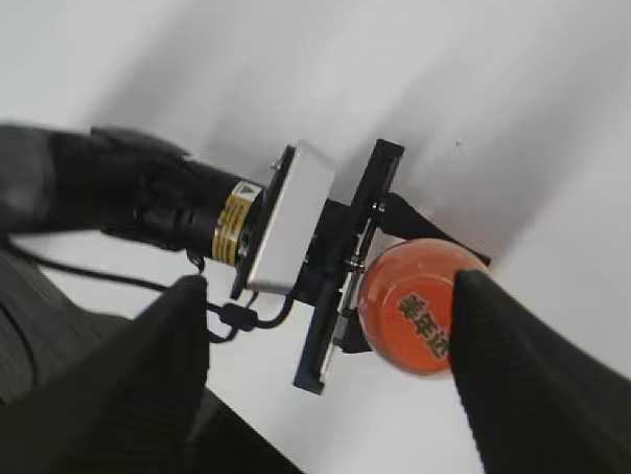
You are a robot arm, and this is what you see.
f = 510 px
the label at (244, 194) side relative to gripper (left/right) - left
the orange cap at (404, 307) side relative to gripper (left/right) - right
the label at (244, 194) distance from lens - 31.3 centimetres
fingers to the orange cap at (404, 307) forward along the tool axis - 3.5 centimetres
